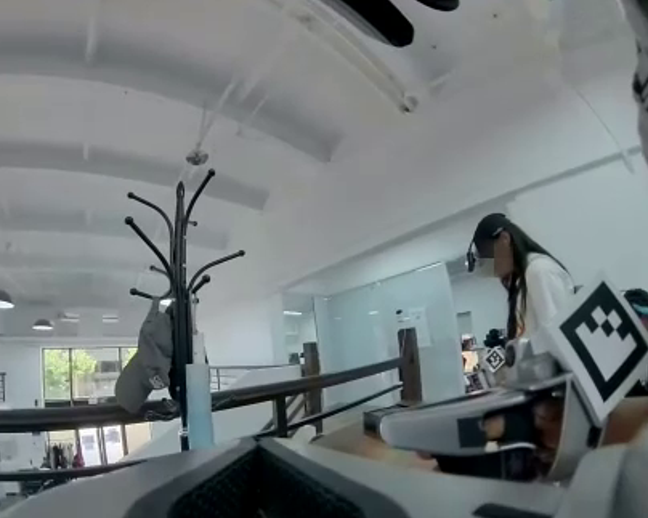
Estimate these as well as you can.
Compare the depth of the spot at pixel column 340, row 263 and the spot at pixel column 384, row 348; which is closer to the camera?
spot at pixel column 340, row 263

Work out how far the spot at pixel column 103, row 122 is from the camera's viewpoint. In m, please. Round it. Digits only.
1.9

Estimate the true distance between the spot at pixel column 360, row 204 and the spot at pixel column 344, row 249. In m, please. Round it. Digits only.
0.6

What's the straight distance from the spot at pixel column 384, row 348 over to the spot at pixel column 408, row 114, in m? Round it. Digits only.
3.6

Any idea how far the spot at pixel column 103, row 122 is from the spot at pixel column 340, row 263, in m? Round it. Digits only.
3.3

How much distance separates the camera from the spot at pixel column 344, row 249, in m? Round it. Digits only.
3.0

